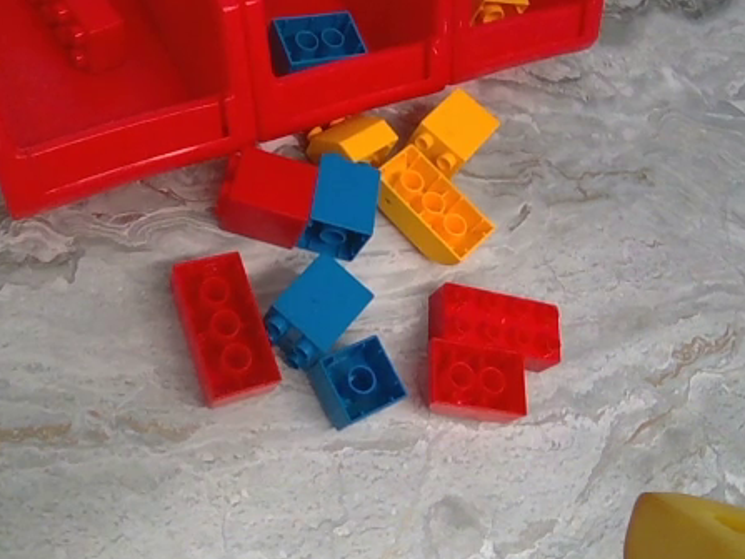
Q1. Pick true or false: the red lego @ 229,341 is to the right of the orange-yellow brick @ 420,202.
1) true 2) false
A1. 2

Q2. Seen from the camera, which direction should I sweep my arm to get from the red lego @ 229,341 over to the orange-yellow brick @ 420,202: left or right?
1) left 2) right
A2. 2

Q3. To tow the red tray @ 205,87 further from the centre of the photo, which side of it should the rope be tied to, left or right?
1) right 2) left
A3. 2

Q4. Cropping away the upper part of the picture bit by bit, which of the red lego @ 229,341 or the orange-yellow brick @ 420,202 is the last to remain?
1) the orange-yellow brick 2) the red lego
A4. 2

